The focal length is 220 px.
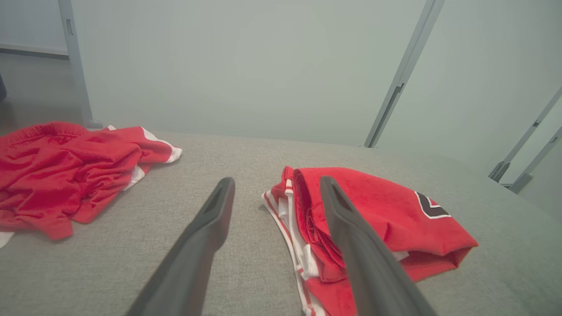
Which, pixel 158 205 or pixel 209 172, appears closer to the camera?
pixel 158 205

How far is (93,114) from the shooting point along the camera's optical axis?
2.042ft

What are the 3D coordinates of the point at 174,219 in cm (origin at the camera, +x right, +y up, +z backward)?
(-11.0, -5.3, -22.3)

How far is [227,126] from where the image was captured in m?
0.734

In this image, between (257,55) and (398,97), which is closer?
(257,55)

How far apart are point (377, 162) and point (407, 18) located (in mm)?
546

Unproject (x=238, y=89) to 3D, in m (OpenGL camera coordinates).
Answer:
(-0.133, 0.248, -0.676)

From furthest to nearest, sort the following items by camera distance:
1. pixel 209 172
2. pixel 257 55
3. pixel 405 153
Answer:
pixel 257 55 → pixel 405 153 → pixel 209 172

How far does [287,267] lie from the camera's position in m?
0.205

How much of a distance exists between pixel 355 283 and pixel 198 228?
54 millimetres

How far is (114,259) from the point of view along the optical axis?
178 millimetres

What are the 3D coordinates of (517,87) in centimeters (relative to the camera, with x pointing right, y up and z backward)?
(108.2, 37.3, -92.0)

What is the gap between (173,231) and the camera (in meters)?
0.210

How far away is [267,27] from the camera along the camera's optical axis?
59.9 cm

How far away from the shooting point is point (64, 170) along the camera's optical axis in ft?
0.680

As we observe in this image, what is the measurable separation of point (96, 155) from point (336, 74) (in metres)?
0.696

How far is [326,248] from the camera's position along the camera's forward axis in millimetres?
195

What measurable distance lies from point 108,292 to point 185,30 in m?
0.624

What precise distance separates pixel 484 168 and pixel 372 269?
64.17 inches

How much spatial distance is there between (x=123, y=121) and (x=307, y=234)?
708 millimetres

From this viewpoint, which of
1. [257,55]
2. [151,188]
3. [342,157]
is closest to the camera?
[151,188]

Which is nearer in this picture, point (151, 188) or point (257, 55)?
point (151, 188)

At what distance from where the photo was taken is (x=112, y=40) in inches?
21.00
